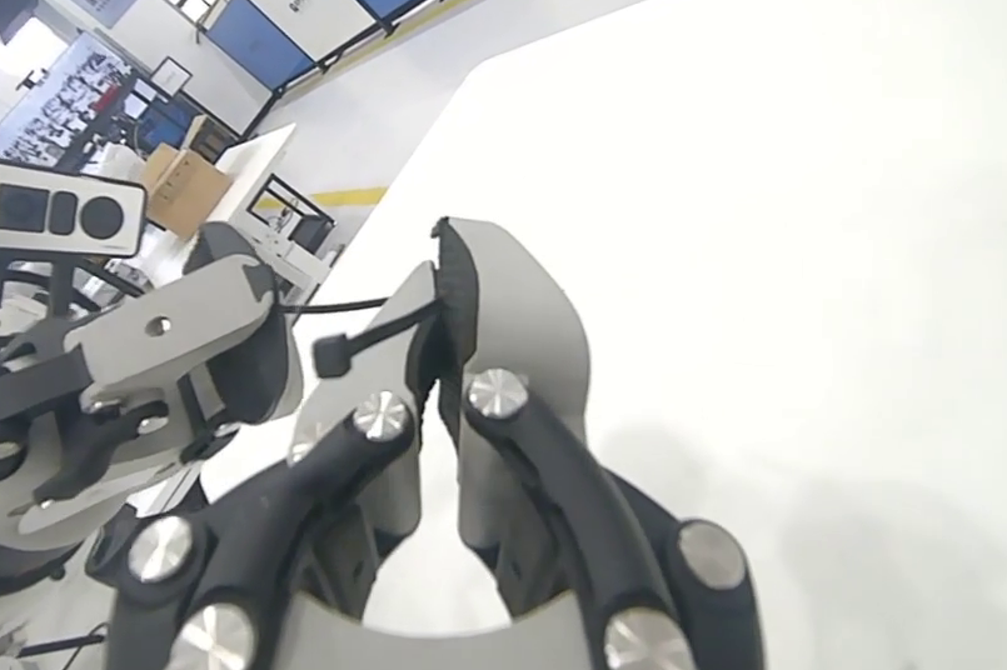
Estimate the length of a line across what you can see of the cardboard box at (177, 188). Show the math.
True span ≈ 23.1 cm
Edge pixels: (157, 224), (198, 155)
Apparent span = √((198 - 157)² + (224 - 155)²) = 80 px
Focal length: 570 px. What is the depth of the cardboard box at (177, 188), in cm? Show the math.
Distance = focal length × true span / apparent span = 570 × 23.1 / 80 = 164.6 cm
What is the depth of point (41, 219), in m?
0.242
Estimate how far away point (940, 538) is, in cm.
17.8
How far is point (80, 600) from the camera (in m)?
2.499
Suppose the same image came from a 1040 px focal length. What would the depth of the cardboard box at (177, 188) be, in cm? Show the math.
Distance = focal length × true span / apparent span = 1040 × 23.1 / 80 = 300.3 cm
